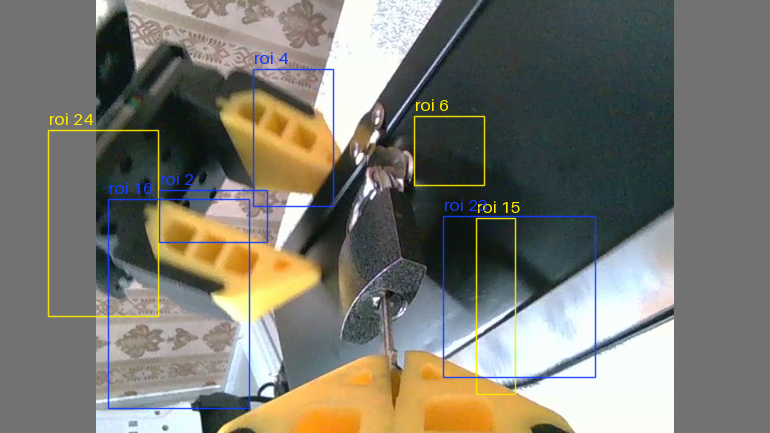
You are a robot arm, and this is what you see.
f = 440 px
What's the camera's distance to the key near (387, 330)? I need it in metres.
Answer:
0.100 metres
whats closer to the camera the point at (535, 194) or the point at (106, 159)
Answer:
the point at (535, 194)
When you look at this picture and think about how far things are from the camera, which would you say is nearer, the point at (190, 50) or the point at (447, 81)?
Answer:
the point at (447, 81)
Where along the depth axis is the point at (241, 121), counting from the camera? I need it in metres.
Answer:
0.181 metres
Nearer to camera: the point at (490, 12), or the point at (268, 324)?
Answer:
the point at (490, 12)
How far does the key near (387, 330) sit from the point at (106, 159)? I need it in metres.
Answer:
0.128 metres
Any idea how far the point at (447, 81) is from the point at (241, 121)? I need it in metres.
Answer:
0.094 metres
